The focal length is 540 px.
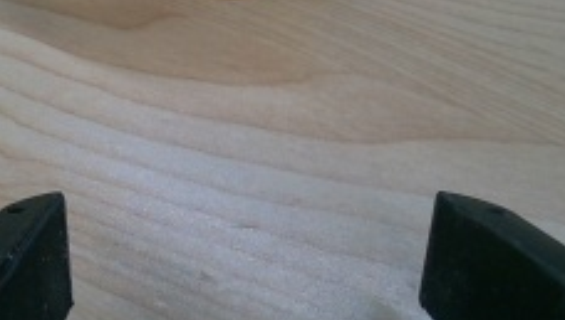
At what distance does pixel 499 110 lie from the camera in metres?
0.149

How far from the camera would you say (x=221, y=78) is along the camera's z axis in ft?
0.500

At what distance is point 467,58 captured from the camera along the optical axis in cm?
16.0

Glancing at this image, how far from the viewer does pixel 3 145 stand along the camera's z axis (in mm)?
137

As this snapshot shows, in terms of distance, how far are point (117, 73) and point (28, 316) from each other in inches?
3.69

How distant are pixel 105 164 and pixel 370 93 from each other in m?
0.073

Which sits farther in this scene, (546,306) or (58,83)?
(58,83)

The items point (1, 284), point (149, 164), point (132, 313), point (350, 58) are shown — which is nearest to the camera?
point (1, 284)

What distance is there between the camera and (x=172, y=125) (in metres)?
0.142

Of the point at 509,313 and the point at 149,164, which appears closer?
the point at 509,313

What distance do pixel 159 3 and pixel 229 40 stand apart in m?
0.028

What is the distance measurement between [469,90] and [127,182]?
93mm

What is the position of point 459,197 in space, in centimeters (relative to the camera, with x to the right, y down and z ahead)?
(3.0, 0.7, 9.9)

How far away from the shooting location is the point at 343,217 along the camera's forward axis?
0.425ft

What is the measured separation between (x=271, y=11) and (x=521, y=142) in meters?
0.079

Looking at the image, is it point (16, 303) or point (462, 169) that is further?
point (462, 169)

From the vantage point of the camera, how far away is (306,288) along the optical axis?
0.389ft

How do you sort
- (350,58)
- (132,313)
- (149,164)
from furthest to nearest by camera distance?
(350,58)
(149,164)
(132,313)

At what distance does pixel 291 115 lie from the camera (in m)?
0.146

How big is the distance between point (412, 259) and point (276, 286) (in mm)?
31

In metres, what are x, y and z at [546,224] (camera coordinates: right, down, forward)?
(0.059, 0.015, 0.131)

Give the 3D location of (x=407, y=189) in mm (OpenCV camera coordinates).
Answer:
(29, 7, 134)

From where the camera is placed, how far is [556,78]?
0.514 feet
